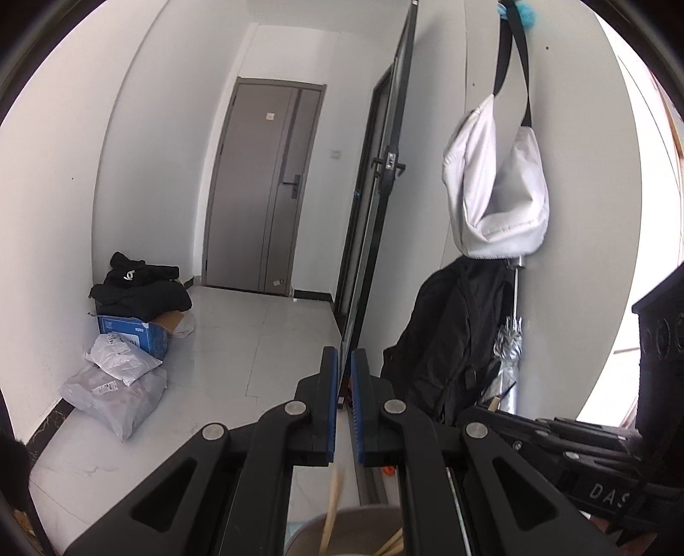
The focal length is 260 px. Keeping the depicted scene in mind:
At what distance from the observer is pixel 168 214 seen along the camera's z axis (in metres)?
1.443

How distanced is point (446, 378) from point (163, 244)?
1791mm

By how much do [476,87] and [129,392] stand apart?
4.789 feet

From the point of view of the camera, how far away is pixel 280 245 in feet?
7.410

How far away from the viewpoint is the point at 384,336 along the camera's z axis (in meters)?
1.036

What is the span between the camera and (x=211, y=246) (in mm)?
2143

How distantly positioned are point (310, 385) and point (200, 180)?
2.339 metres

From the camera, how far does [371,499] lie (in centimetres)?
62.0

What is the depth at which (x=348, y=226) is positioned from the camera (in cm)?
208.2

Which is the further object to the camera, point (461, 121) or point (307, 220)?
point (307, 220)

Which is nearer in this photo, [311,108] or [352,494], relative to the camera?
[352,494]

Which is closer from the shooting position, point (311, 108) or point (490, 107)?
point (490, 107)

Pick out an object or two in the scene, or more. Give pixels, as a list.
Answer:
- cup (342, 530)

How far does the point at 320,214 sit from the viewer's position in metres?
2.220

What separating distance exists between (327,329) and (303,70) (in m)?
2.315

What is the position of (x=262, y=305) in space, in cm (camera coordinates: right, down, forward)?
(-63.7, 9.8, 206.5)

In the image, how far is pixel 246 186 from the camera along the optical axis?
204.6 cm

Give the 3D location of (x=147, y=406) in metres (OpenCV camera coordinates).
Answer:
(-0.706, 0.410, 0.702)
